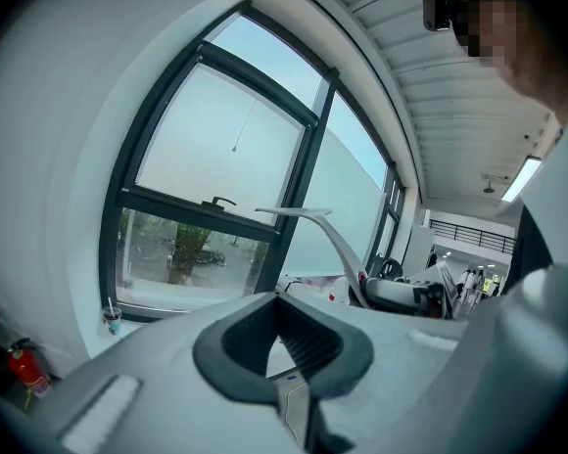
Am I right that the spot at pixel x=286, y=167 is closer to the camera than the spot at pixel x=392, y=176, or not? (yes/no)
yes
What's the z-distance of the spot at pixel x=307, y=281 from the camera? Tell me briefly.
I'd estimate 130.6 cm.
what depth is the spot at pixel x=202, y=169 at
Tell me briefly.
62.9 cm.
For this image, determine the depth of the spot at pixel x=158, y=175. Tell me briefly.
I'd estimate 51.7 cm.
